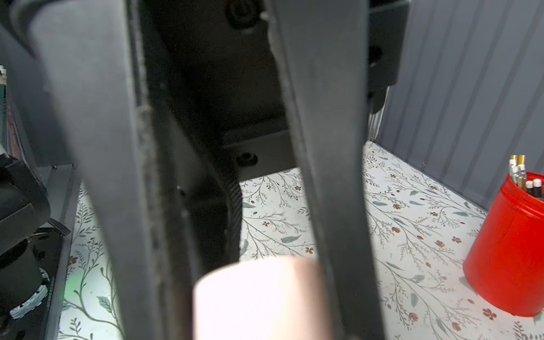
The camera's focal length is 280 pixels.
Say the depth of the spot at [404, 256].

418 mm.

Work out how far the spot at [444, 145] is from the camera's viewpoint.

653 mm.

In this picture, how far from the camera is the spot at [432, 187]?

606 mm.

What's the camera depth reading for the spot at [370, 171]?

654 mm.

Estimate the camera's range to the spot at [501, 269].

330 mm.

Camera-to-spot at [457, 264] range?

407 mm.

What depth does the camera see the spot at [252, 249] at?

418 mm.

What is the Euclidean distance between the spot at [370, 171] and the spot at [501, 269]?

351 mm.

